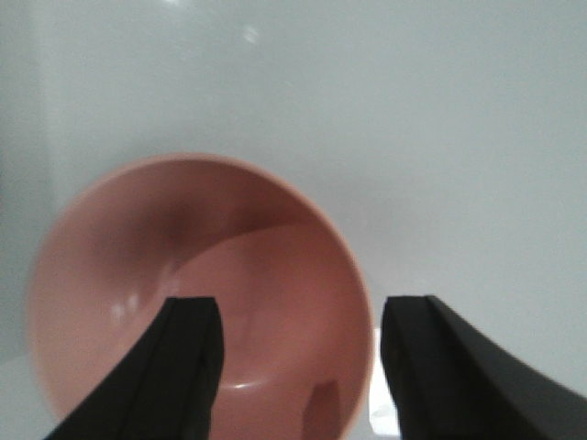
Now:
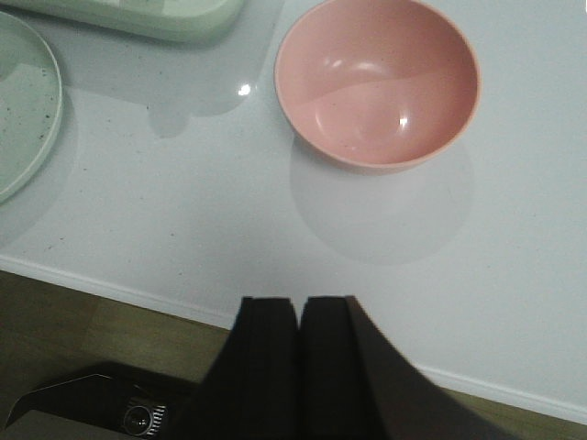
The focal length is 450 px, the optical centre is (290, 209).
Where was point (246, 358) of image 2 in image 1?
on the gripper
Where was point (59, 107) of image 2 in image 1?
out of view
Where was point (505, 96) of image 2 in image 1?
[436, 198]
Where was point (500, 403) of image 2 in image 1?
out of view
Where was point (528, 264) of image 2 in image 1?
out of view
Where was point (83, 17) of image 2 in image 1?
out of view
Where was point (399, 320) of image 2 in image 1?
out of view
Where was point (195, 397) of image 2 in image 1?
on the gripper
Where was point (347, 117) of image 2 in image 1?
hidden
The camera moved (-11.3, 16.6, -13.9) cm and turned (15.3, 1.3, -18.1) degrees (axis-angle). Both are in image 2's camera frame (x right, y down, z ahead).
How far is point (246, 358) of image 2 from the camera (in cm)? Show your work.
Same point in image 1: it moves with the camera, so can't triangulate
Estimated depth: about 9.4 cm
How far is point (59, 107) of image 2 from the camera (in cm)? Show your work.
Same point in image 1: out of view, so can't triangulate
Estimated depth: about 32.9 cm
